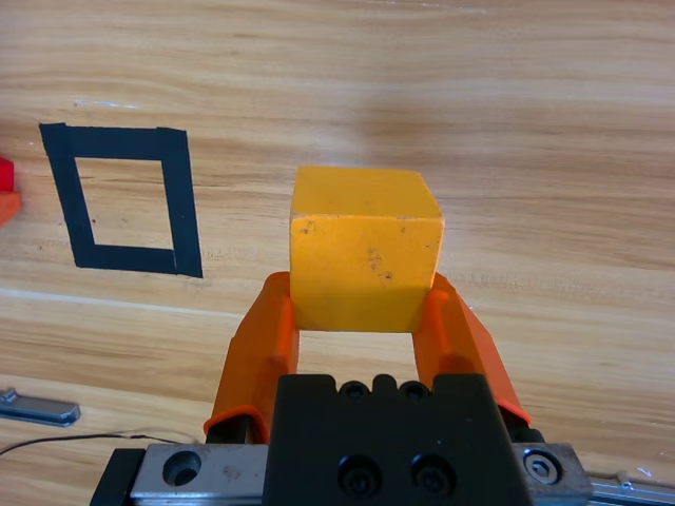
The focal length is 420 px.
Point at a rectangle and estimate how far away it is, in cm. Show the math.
Pixel: (124, 199)
Edge pixels: (114, 128), (127, 270)
Size in the image = sqrt((127 - 114)**2 + (270 - 128)**2) = 143 px
Physical size ~ 10.1 cm
Depth = focal length * physical size / size in the image = 420 * 10.1 / 143 = 29.7 cm
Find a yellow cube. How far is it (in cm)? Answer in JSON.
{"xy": [364, 250], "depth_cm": 12.0}
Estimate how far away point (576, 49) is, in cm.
20.6
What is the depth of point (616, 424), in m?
0.296
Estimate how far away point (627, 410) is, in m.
0.290
